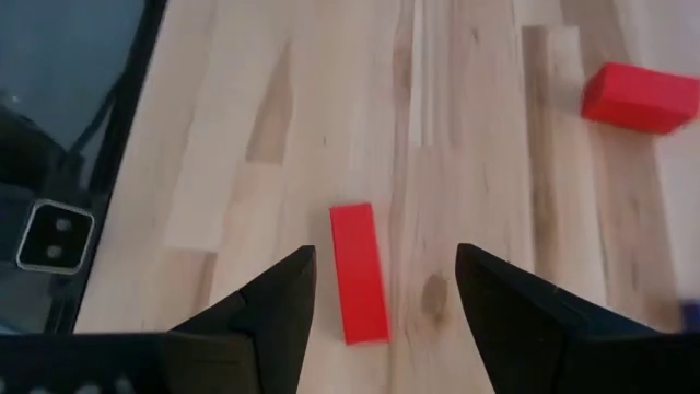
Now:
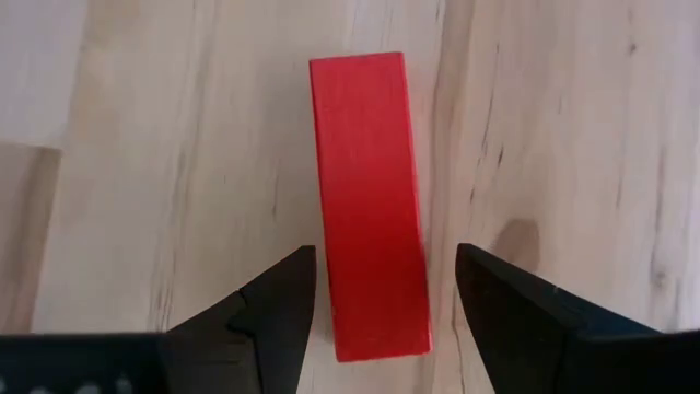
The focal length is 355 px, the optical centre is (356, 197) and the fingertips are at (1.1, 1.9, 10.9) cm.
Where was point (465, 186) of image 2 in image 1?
[407, 258]
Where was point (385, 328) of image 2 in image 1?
[366, 326]
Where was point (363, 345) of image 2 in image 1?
[358, 335]
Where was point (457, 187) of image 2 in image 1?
[403, 258]
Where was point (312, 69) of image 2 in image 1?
[330, 211]
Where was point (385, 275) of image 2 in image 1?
[365, 300]
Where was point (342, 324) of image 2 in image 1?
[346, 323]
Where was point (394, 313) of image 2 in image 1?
[370, 318]
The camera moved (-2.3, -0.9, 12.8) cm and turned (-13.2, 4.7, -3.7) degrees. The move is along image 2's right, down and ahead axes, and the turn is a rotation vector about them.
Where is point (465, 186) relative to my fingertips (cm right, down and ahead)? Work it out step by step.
Same point in image 1: (407, 258)
Lens distortion: small
Corrected for the turn = (407, 258) rotated by (13.2, -4.7, 3.7) degrees = (376, 178)
Disparity in x = 376 - 465 = -89 px
Pixels from centre = 376 - 356 = 20 px
Depth = (focal length · move right - pixels from centre · move ahead) / disparity = (355 · (-2.3) - 20 · 12.8) / (-89) = (-816.5 - 256) / (-89) = -1072.5 / (-89) = 12.1 cm
Right of the camera = (x - centre x) · depth / focal length = (465 - 356) · 12.1 / 355 = 3.7 cm
Down from the camera = (y - centre y) · depth / focal length = (186 - 197) · 12.1 / 355 = -0.4 cm
Offset = (right, down, depth) - fingertips = (3.7, -0.4, 12.1) - (1.1, 1.9, 10.9) = (2.6, -2.3, 1.2) cm
Between the fingers? no
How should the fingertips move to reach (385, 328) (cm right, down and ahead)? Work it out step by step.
Same point in image 1: (366, 326)
Lens distortion: small
Corrected for the turn = (366, 326) rotated by (13.2, -4.7, 3.7) degrees = (332, 239)
Disparity in y = 239 - 328 = -89 px
Pixels from centre = 239 - 197 = 42 px
Depth = (focal length · move down - pixels from centre · move ahead) / disparity = (355 · (-0.9) - 42 · 12.8) / (-89) = (-319.5 - 537.6) / (-89) = -857.1 / (-89) = 9.6 cm
Right of the camera = (x - centre x) · depth / focal length = (385 - 356) · 9.6 / 355 = 0.8 cm
Down from the camera = (y - centre y) · depth / focal length = (328 - 197) · 9.6 / 355 = 3.5 cm
Offset = (right, down, depth) - fingertips = (0.8, 3.5, 9.6) - (1.1, 1.9, 10.9) = (-0.3, 1.6, -1.3) cm
Between the fingers? maybe
